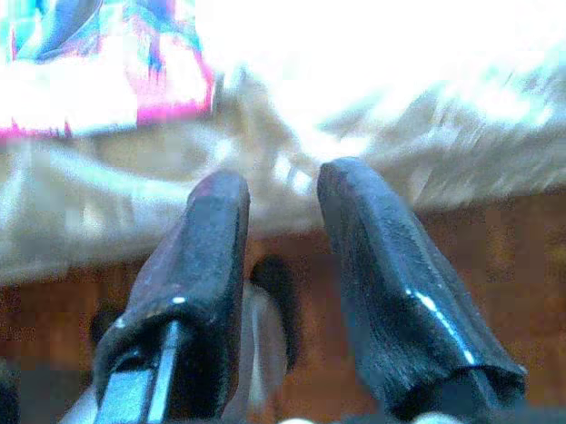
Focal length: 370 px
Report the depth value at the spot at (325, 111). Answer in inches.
9.5
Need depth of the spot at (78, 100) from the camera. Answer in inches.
9.0
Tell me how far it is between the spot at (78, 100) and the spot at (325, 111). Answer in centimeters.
15.8
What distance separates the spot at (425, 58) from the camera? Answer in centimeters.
22.9
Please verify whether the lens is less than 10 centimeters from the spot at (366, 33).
no
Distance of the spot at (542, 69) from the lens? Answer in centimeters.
23.6
